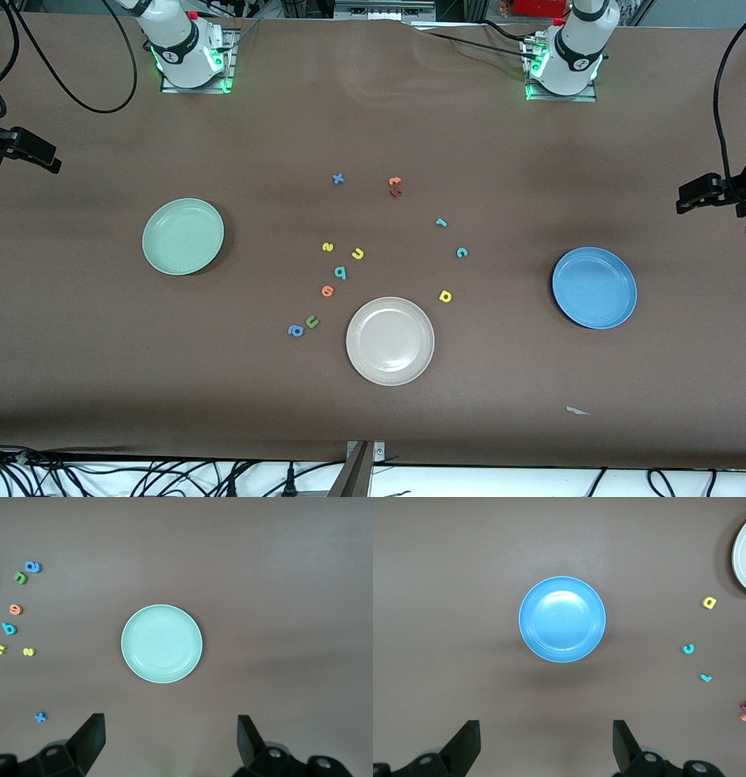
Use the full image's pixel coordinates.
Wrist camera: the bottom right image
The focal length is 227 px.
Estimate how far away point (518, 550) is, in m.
0.509
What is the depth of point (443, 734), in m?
0.605
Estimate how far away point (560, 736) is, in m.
0.602
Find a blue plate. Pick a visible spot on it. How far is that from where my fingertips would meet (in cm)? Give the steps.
Where the fingertips would meet: pixel (547, 725), depth: about 16.4 cm
Blue plate: pixel (563, 619), depth: about 53.6 cm
Forward = object depth - fingertip depth = 53.6 - 16.4 = 37.2 cm
Right of the fingertips: about 1.5 cm
Down from the fingertips: about -10.9 cm
Distance = sqrt(forward^2 + right^2 + down^2) = sqrt(37.2^2 + 1.5^2 + (-10.9)^2) = 38.8 cm
